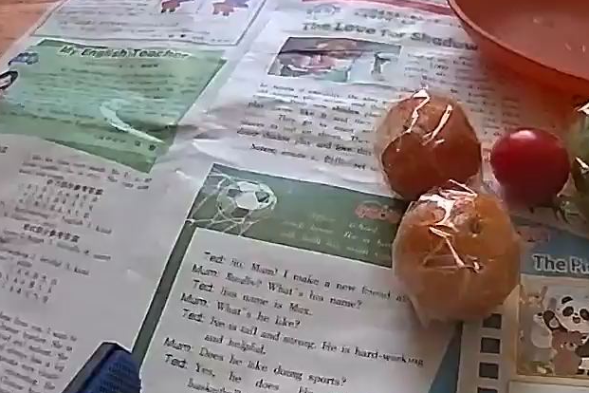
Input: Right or left? Which way must the empty orange plate at pixel x=583, y=24 be moved for it to appear horizontally centred in the photo?
A: left
B: right
Output: A
Input: In the picture, does the path from the red tomato at pixel x=528, y=163 to the empty orange plate at pixel x=583, y=24 go down or up?
A: down
B: up
Output: B
Input: which way would the red tomato at pixel x=528, y=163 have to go, left or right, to be in the middle of the frame horizontally?
A: right
B: left
Output: B
Input: Is the width of the red tomato at pixel x=528, y=163 over 0.04 meters?
A: No
B: Yes
Output: A
